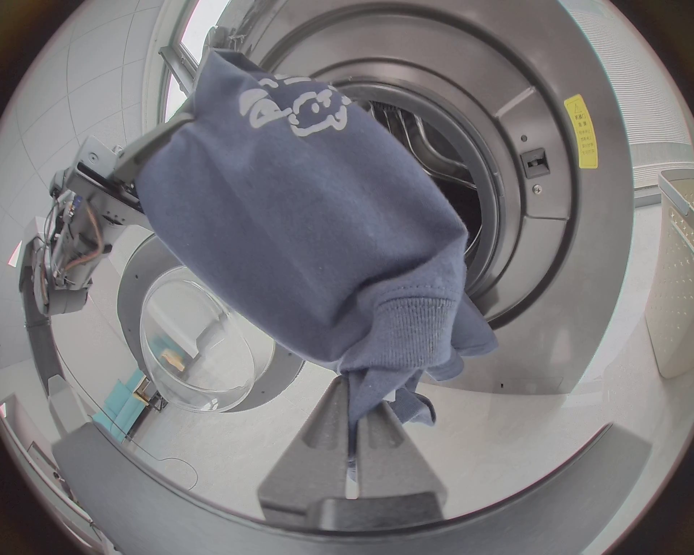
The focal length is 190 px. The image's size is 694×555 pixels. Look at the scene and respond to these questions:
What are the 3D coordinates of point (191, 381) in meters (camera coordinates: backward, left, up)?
(-0.318, 0.362, -0.243)

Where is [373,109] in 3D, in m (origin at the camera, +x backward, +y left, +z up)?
(-0.343, -0.061, 0.390)

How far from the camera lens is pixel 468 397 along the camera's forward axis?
35.5 centimetres

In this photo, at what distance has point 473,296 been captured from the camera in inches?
8.04

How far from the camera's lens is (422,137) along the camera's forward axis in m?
0.33

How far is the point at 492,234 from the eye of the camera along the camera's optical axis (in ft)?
0.48

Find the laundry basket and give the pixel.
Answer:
(675, 289)

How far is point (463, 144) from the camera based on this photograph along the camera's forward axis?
11.5 cm

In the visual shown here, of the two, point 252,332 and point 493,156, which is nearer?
point 493,156

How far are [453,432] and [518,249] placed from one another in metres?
0.42

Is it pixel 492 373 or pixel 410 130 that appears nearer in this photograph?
pixel 492 373

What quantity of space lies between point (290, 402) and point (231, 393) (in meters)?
0.42

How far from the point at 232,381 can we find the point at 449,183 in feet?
2.16

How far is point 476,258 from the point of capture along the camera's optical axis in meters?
0.17

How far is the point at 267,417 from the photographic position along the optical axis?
2.098 feet

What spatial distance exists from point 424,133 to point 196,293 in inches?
21.86

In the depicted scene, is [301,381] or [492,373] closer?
[492,373]

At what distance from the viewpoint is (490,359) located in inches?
9.93
